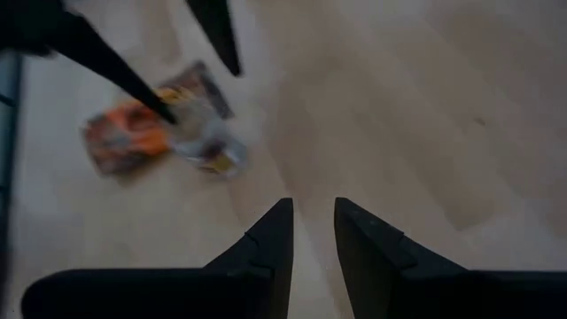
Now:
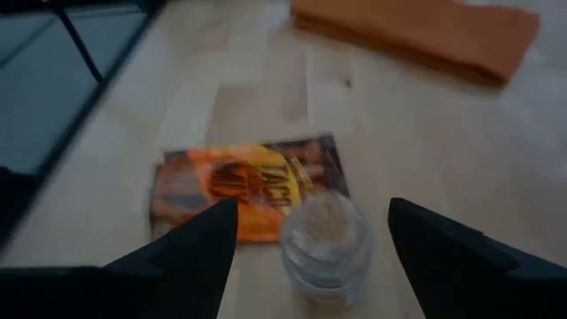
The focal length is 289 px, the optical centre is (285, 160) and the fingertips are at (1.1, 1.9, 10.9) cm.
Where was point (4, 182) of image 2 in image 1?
out of view
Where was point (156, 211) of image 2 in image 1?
[99, 156]
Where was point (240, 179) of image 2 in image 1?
[147, 115]
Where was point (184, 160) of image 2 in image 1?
[104, 119]
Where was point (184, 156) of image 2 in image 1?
[102, 117]
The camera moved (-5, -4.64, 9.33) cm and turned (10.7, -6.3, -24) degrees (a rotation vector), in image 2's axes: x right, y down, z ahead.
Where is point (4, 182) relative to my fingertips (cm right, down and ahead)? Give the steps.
Match in image 1: out of view, so can't triangulate
Depth by eye: about 22.4 cm
Right of the camera: about -22.0 cm
Down from the camera: about 1.7 cm
Offset = (right, down, depth) - fingertips = (-22.0, 1.7, 22.4) - (1.1, 1.9, 10.9) = (-23.1, -0.2, 11.5) cm
If I closed now, would that point be between the fingertips? no
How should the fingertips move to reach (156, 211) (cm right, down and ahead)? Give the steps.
Match in image 1: (99, 156)
Lens distortion: small
With the camera's turn undone = (99, 156) rotated by (-10.7, 6.3, 24) degrees = (147, 143)
Disparity in y = 143 - 211 = -68 px
Pixels from centre = 143 - 160 = -17 px
Depth = (focal length * move down - pixels from centre * move ahead) / disparity = (289 * (-4.64) - (-17) * 9.33) / (-68) = (-1340.96 - (-158.61)) / (-68) = -1182.35 / (-68) = 17.4 cm
Right of the camera = (x - centre x) * depth / focal length = (156 - 285) * 17.4 / 289 = -7.8 cm
Down from the camera = (y - centre y) * depth / focal length = (211 - 160) * 17.4 / 289 = 3.1 cm
Offset = (right, down, depth) - fingertips = (-7.8, 3.1, 17.4) - (1.1, 1.9, 10.9) = (-8.9, 1.2, 6.5) cm
If I closed now, would that point be between the fingertips? no
